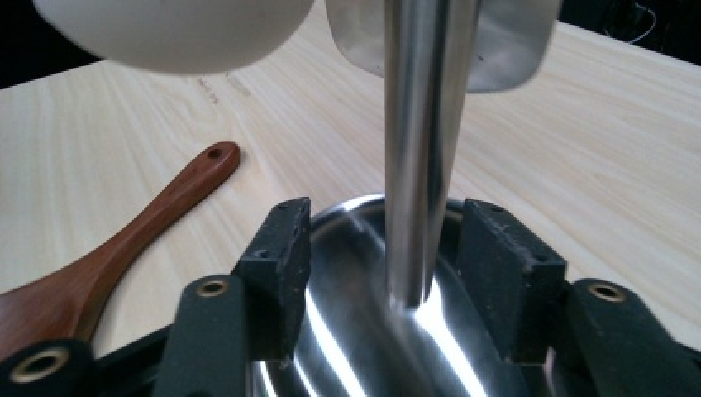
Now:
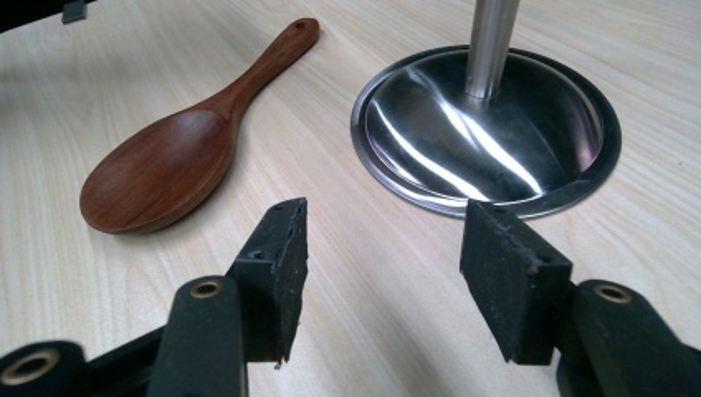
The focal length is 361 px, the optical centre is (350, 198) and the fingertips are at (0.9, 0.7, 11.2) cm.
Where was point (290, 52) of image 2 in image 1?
[195, 190]
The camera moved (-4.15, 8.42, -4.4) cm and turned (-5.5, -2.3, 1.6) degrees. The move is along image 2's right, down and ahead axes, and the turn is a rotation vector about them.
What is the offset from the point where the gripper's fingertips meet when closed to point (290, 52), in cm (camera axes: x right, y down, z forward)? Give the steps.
Match in image 1: (195, 190)
Lens distortion: small
Without the rotation = (195, 190) rotated by (5.5, 2.3, -1.6) degrees = (210, 160)
Disparity in y = 160 - 52 = 108 px
Pixels from centre = 160 - 198 = -38 px
Depth = (focal length * move down - pixels from centre * move ahead) / disparity = (361 * 8.42 - (-38) * (-4.4)) / 108 = (3039.62 - 167.2) / 108 = 2872.42 / 108 = 26.6 cm
Right of the camera = (x - centre x) * depth / focal length = (290 - 350) * 26.6 / 361 = -4.4 cm
Down from the camera = (y - centre y) * depth / focal length = (52 - 198) * 26.6 / 361 = -10.8 cm
Offset = (right, down, depth) - fingertips = (-4.4, -10.8, 26.6) - (0.9, 0.7, 11.2) = (-5.3, -11.5, 15.4) cm
Between the fingers? no
